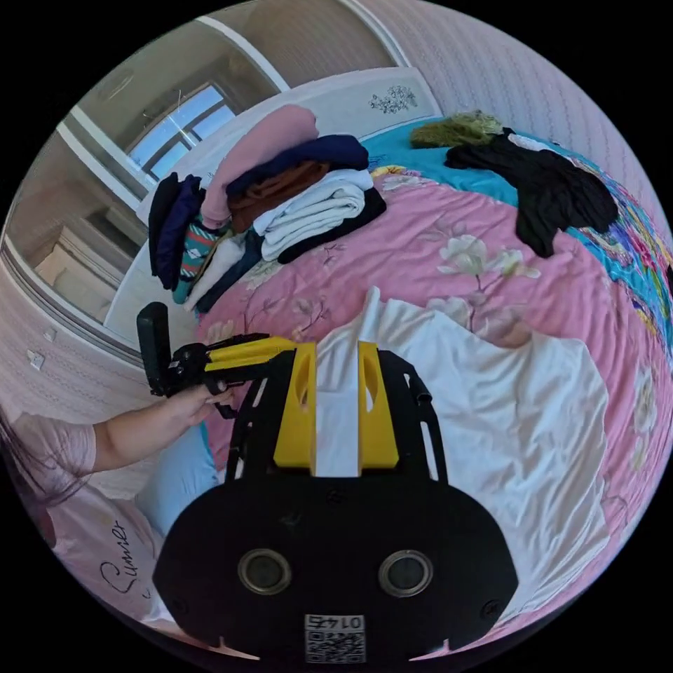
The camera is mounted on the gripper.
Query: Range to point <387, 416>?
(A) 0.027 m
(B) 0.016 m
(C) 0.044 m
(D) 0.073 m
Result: (D) 0.073 m
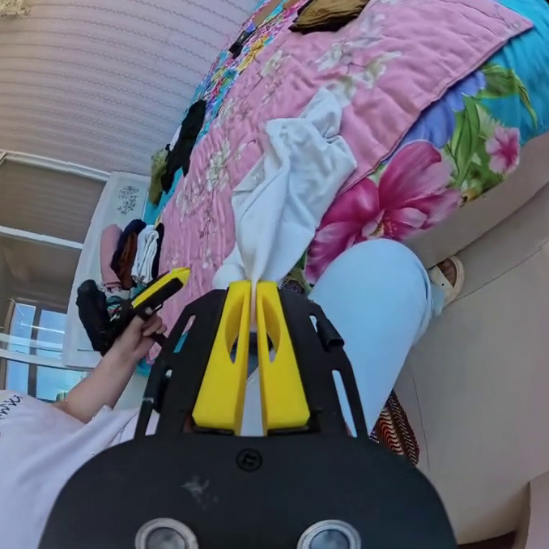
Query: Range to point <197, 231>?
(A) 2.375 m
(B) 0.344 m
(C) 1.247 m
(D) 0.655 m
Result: (D) 0.655 m
